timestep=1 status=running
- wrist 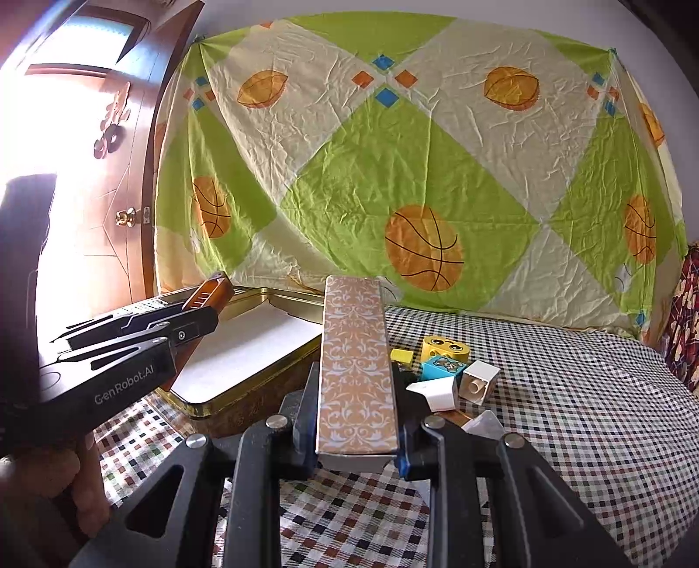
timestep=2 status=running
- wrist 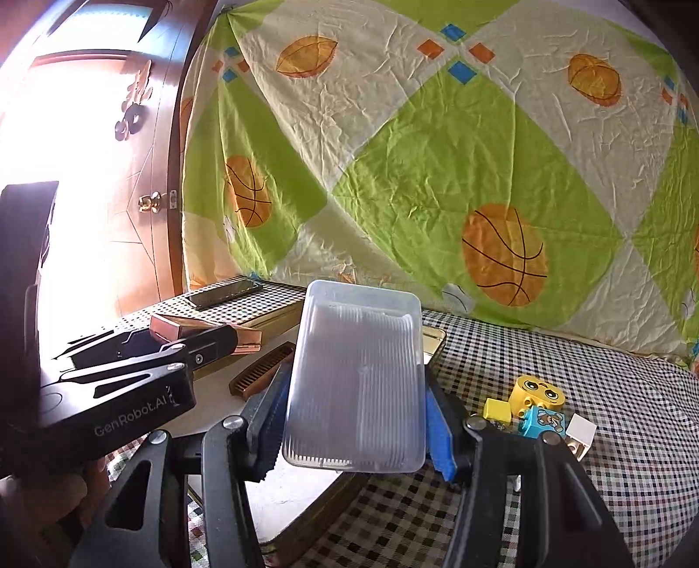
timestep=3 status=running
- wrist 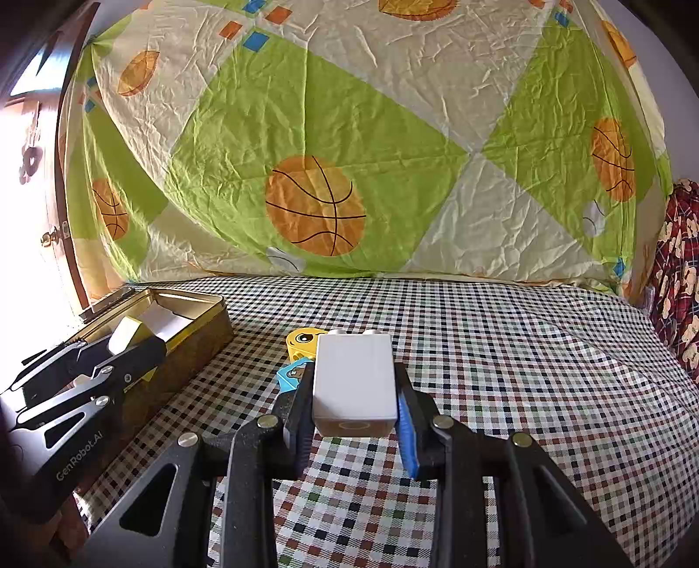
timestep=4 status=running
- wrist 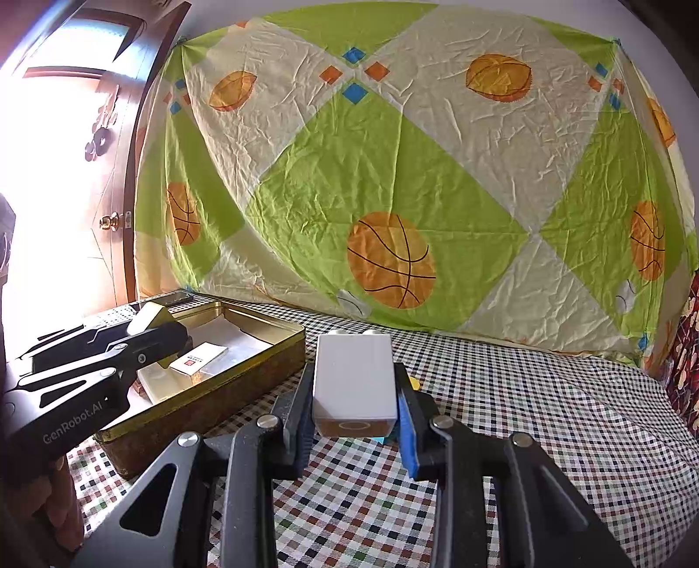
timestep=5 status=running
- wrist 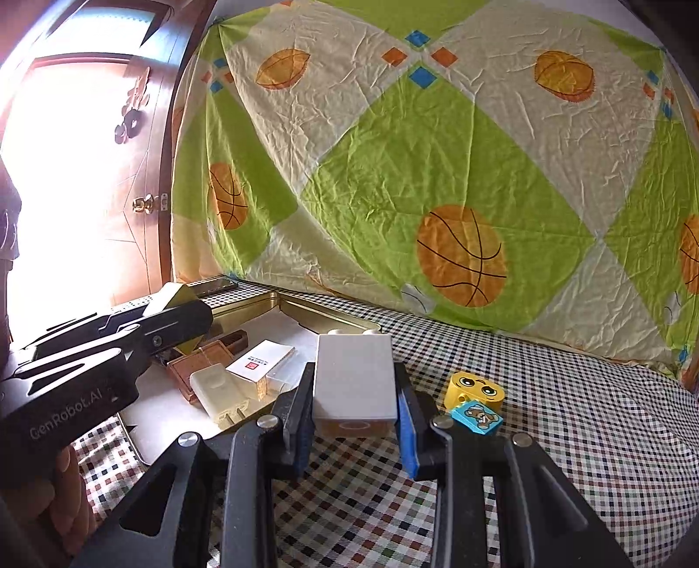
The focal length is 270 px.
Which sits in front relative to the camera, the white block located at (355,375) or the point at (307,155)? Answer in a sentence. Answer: The closer one is the white block located at (355,375).
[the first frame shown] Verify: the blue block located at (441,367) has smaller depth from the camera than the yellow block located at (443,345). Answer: Yep.
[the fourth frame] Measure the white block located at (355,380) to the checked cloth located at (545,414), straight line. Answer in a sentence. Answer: The distance is about 29.8 cm.
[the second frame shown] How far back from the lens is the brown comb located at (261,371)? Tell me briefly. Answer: 25.3 cm.
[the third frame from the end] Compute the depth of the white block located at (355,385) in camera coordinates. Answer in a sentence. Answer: The camera is 9.7 cm from the white block located at (355,385).
